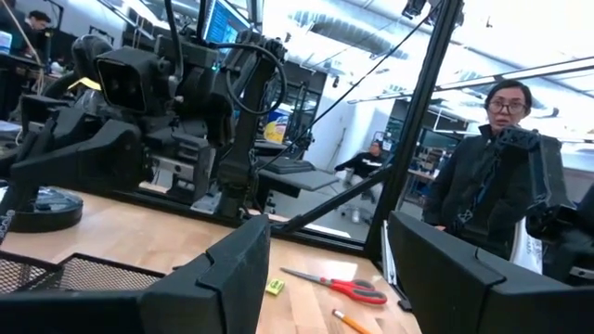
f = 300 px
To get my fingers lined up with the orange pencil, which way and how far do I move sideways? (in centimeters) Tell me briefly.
Maybe 4.8 cm to the right.
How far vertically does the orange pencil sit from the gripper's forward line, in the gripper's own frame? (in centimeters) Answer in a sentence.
Moving 30.1 cm down aligns it.
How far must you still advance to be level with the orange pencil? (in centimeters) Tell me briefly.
25.0 cm along the approach axis.
